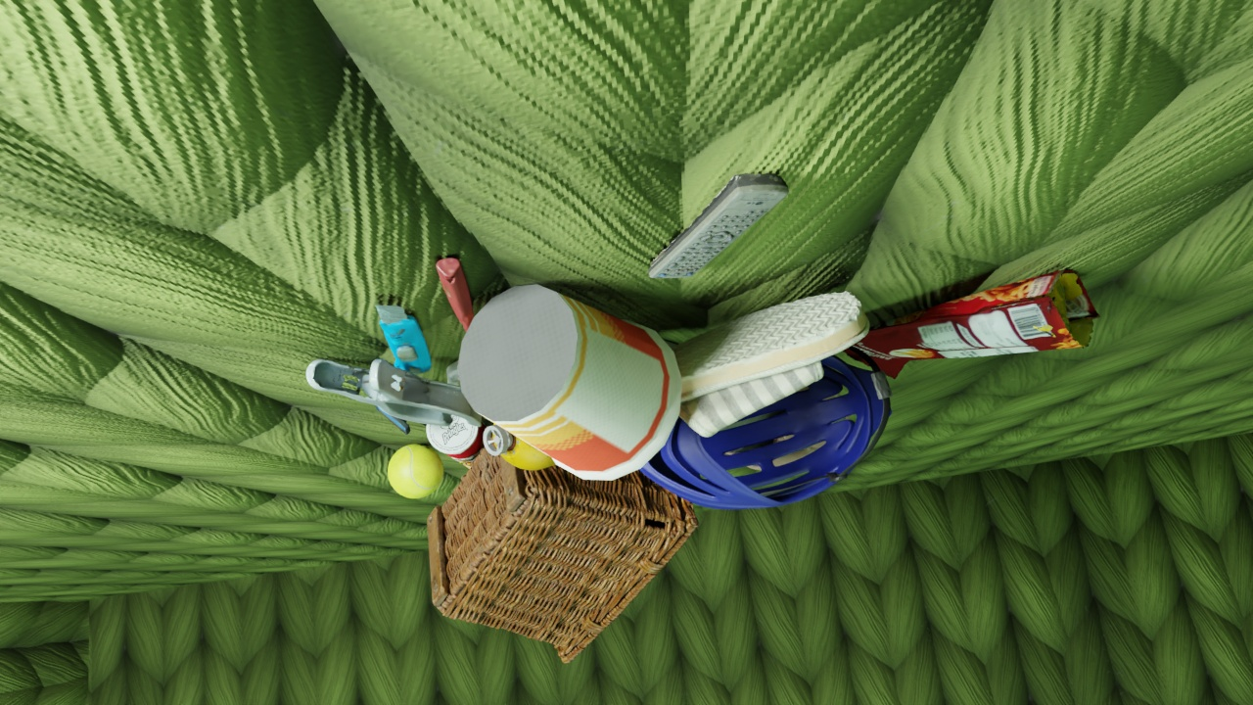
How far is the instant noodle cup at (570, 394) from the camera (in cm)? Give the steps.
Opposite edges: (468, 330), (672, 432)
Actual span across the view ≈ 16.0 cm
Span in the image = √((672 − 468)² + (432 − 330)²) = 228 px
Focal length ≈ 900 px
Distance = focal length × actual span ÷ span in the image = 900 × 16.0 ÷ 228 = 63.2 cm
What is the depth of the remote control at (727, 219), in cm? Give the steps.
Opposite edges: (653, 278), (774, 174)
Actual span across the view ≈ 9.5 cm
Span in the image = √((774 − 653)² + (278 − 174)²) = 160 px
Distance = focal length × actual span ÷ span in the image = 900 × 9.5 ÷ 160 = 53.4 cm
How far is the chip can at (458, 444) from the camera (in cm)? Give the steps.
Opposite edges: (425, 432), (483, 432)
Actual span across the view ≈ 6.4 cm
Span in the image = 483 − 425 = 58 px
Distance = focal length × actual span ÷ span in the image = 900 × 6.4 ÷ 58 = 99.3 cm
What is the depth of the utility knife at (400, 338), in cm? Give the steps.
Opposite edges: (393, 305), (416, 371)
Actual span across the view ≈ 5.2 cm
Span in the image = √((416 − 393)² + (371 − 305)²) = 70 px
Distance = focal length × actual span ÷ span in the image = 900 × 5.2 ÷ 70 = 66.9 cm
